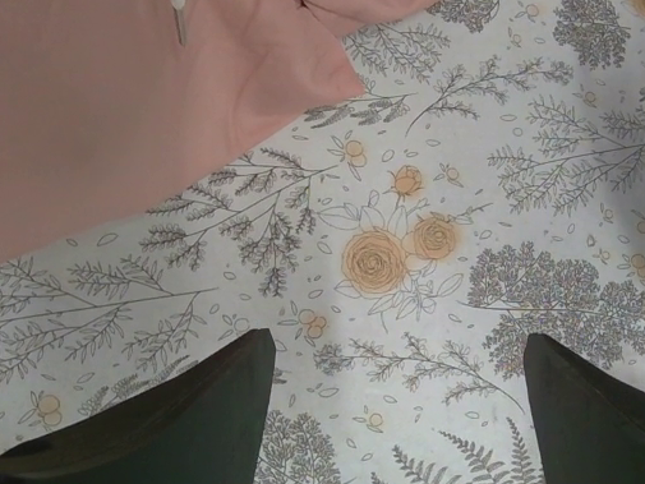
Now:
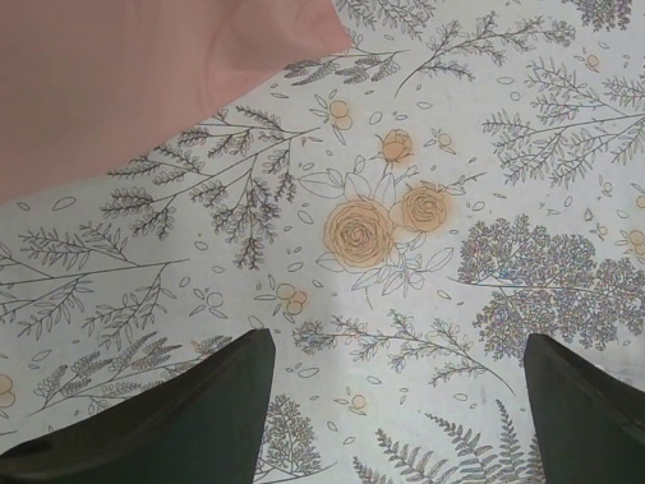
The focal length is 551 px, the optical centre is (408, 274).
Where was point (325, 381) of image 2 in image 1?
[343, 400]
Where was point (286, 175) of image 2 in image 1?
[307, 209]
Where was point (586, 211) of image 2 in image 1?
[589, 237]
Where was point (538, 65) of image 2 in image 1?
[538, 103]
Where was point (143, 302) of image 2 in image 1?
[177, 327]
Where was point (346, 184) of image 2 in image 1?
[362, 217]
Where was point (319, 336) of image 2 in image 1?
[338, 358]
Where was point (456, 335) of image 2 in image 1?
[467, 356]
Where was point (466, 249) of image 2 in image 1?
[475, 275]
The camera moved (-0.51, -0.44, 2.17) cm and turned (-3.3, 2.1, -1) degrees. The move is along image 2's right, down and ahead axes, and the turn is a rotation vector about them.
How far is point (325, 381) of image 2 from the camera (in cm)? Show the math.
In image 1: (343, 400)
Lens distortion: small
Without the rotation = (343, 400) rotated by (3.3, -2.1, 1) degrees = (321, 366)
Shift in y = 366 - 381 = -15 px
Pixels from centre = 366 - 274 = 92 px
Depth = (focal length * move down - pixels from centre * move ahead) / shift = (551 * (-0.44) - 92 * 2.17) / (-15) = (-242.44 - 199.64) / (-15) = -442.08 / (-15) = 29.5 cm
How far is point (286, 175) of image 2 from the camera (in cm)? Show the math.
In image 1: (307, 209)
Lens distortion: small
Without the rotation = (307, 209) rotated by (3.3, -2.1, 1) degrees = (286, 174)
Shift in y = 174 - 175 = -1 px, too small to triangulate
Depth by eye ~ 30.2 cm
